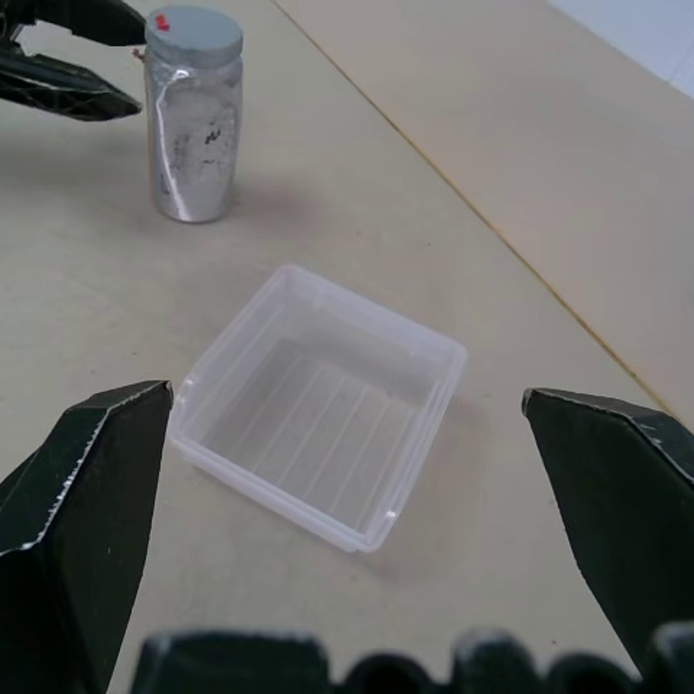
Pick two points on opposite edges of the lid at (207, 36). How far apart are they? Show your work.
Real size: about 4.8 cm
Edges: (148, 36), (242, 36)
Size in the image = 242 - 148 = 94 px
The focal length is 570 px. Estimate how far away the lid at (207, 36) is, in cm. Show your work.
Depth = focal length * real size / size in the image = 570 * 4.8 / 94 = 29.1 cm
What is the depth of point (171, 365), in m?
0.293
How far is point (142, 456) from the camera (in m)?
0.087
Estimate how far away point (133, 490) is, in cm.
8.3
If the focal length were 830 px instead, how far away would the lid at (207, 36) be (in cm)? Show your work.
Depth = focal length * real size / size in the image = 830 * 4.8 / 94 = 42.4 cm
